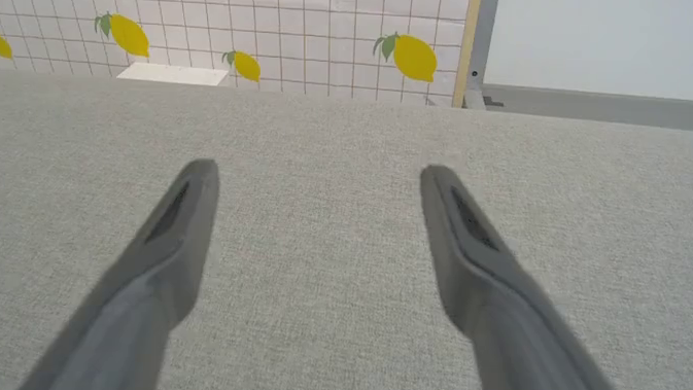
Operator: So how much further back is the spot at pixel <107, 20> than the spot at pixel <346, 278>, then? Reply in plain English.
Robot: 0.678 meters behind.
Operator: how far away is the spot at pixel <671, 272> from the camera in this shot
Reply in plain English.
Robot: Looks like 0.311 meters.
Operator: Seen from the camera, which is farther off, the spot at pixel <350, 15> or the spot at pixel <690, 282>? Reply in plain English.
Robot: It would be the spot at pixel <350, 15>.
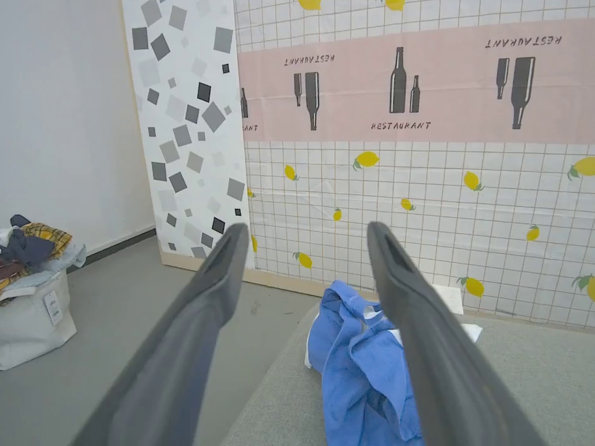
Operator: So how much further back is the spot at pixel <83, 198> than the spot at pixel <484, 201>, then? Reply in plain English.
Robot: 0.575 meters behind.
Operator: how far away is the pale fabric bag seen at <7, 328> from the camera in this shot
Reply in plain English.
Robot: Looks like 0.881 meters.
Operator: Seen from the camera, which is farther off, the spot at pixel <263, 148> or the spot at pixel <517, 127>? Reply in plain English.
Robot: It would be the spot at pixel <263, 148>.
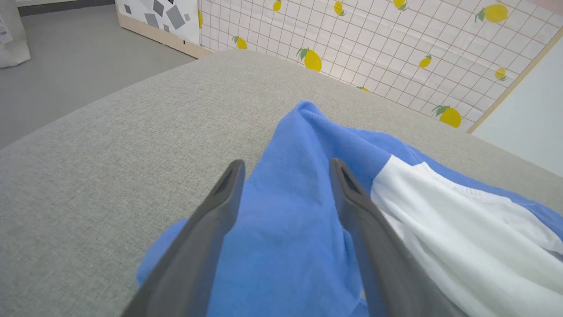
Operator: So how much further back is the spot at pixel <376, 119> than the spot at pixel <74, 219>, then? Reply in plain English.
Robot: 0.162 meters behind.
Operator: how far away is the lemon-patterned wall seen at <374, 39> from the camera in this shot
Reply in plain English.
Robot: Looks like 0.758 meters.
Operator: Seen from the camera, which is farther off, the spot at pixel <287, 79> or the spot at pixel <49, 35>? Reply in plain English.
Robot: It would be the spot at pixel <49, 35>.
